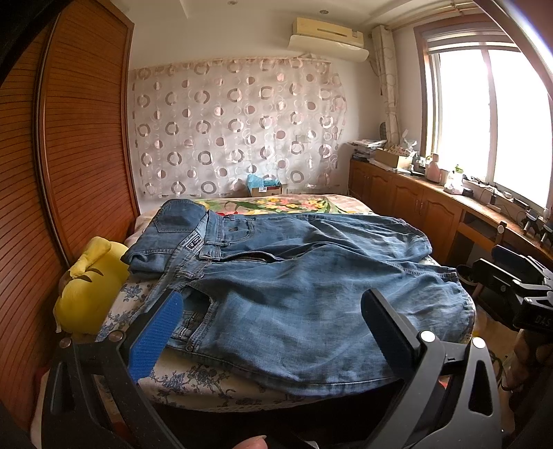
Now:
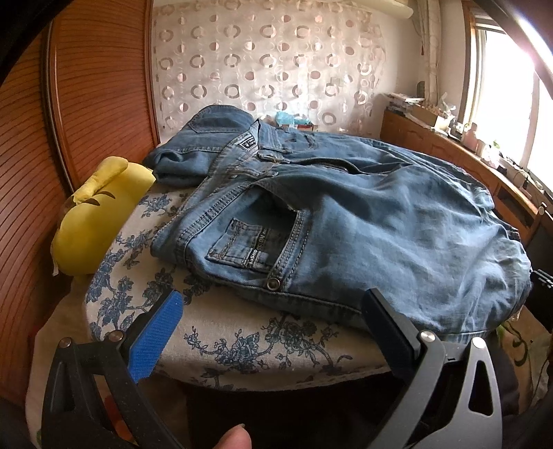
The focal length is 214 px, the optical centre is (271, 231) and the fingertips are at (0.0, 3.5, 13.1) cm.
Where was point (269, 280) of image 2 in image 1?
[187, 346]
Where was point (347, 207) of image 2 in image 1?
[248, 297]
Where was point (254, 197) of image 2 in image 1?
[188, 292]
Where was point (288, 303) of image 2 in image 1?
[198, 358]
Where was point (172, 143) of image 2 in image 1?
[139, 244]
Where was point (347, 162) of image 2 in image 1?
[264, 253]
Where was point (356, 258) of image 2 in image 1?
[236, 335]
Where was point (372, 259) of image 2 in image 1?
[248, 335]
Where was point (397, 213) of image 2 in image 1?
[293, 295]
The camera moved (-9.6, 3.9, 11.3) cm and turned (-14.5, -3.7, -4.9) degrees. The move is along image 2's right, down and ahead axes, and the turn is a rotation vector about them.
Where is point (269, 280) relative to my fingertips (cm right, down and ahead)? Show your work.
Match in image 1: (187, 346)
Lens distortion: too large to triangulate
Estimated depth ≈ 14.2 cm
Right of the camera ≈ -0.2 cm
Down from the camera ≈ 3.4 cm
From the fingertips = (right, down, depth) - fingertips = (-0.2, 3.4, 14.2) - (0.0, 3.5, 13.1) = (-0.2, -0.1, 1.1) cm
Would closing now pinch that exact spot? maybe
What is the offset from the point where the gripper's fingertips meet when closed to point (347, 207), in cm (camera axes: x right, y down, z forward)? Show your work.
Match in image 1: (248, 297)
Lens distortion: too large to triangulate
Estimated depth ≈ 20.1 cm
Right of the camera ≈ 7.5 cm
Down from the camera ≈ -2.4 cm
From the fingertips = (right, down, depth) - fingertips = (7.5, -2.4, 20.1) - (0.0, 3.5, 13.1) = (7.5, -5.9, 7.0) cm
Would closing now pinch that exact spot? no
